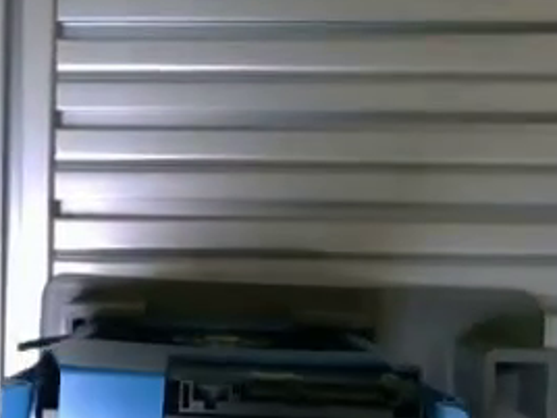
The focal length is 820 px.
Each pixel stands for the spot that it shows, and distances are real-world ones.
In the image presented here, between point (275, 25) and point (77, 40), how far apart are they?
0.088 meters

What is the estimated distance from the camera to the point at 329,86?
0.369 m

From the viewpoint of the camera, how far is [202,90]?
1.191ft

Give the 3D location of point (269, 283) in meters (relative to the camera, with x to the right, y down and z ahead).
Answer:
(-0.005, 0.033, 0.362)

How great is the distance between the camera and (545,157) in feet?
1.240

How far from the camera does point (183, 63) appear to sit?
1.190ft

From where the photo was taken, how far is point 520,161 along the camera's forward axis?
37.7 cm

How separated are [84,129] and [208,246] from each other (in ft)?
0.248

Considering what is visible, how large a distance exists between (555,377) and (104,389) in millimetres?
199

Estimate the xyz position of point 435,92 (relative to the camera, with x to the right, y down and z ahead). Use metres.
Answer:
(0.068, -0.051, 0.374)

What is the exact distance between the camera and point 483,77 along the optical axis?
0.376 m

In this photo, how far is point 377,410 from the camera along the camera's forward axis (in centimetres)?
20.8

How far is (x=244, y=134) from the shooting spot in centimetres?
36.4

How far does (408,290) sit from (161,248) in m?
0.109
